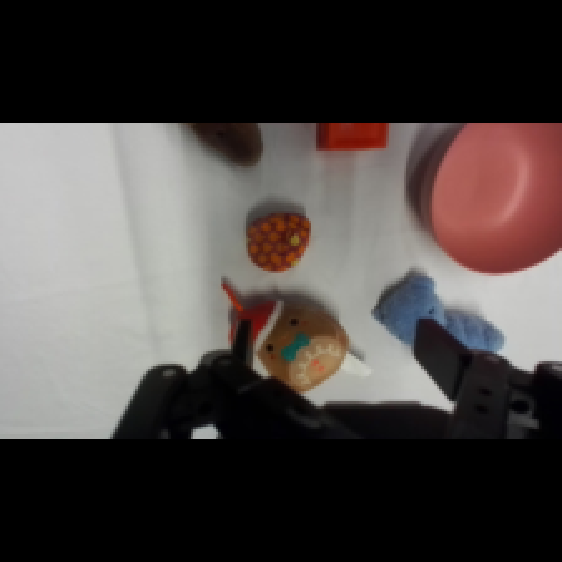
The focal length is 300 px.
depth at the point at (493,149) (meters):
0.330
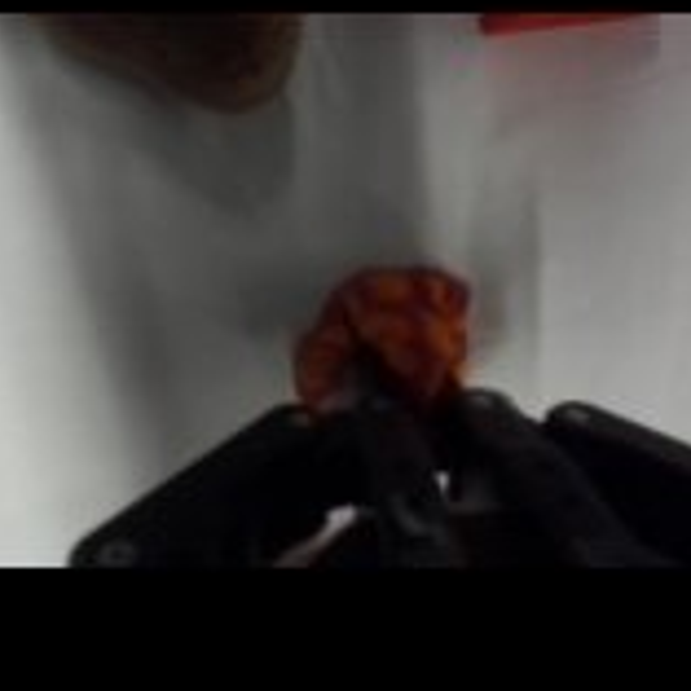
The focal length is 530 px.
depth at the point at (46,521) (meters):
0.176
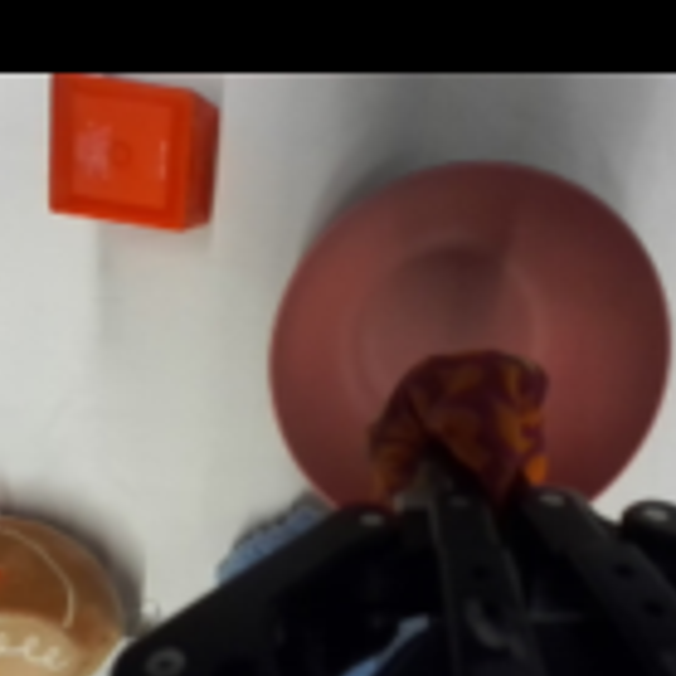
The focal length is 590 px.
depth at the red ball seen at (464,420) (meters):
0.134
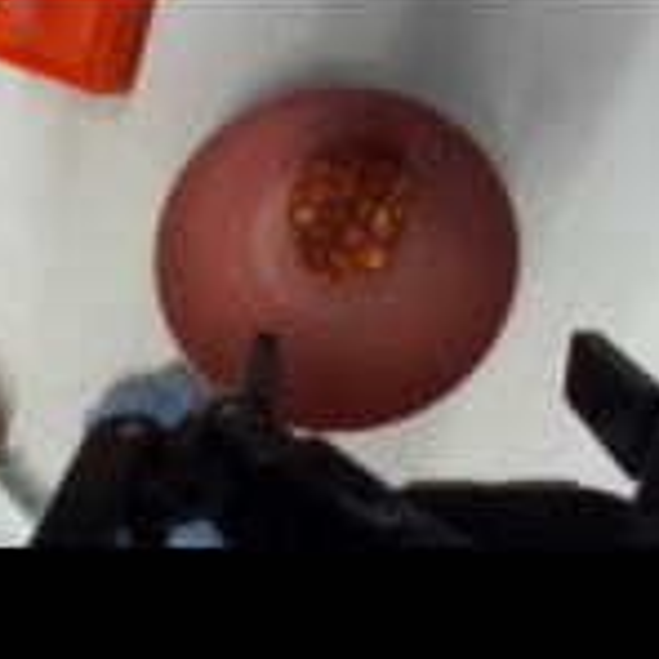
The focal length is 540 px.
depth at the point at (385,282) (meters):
0.316
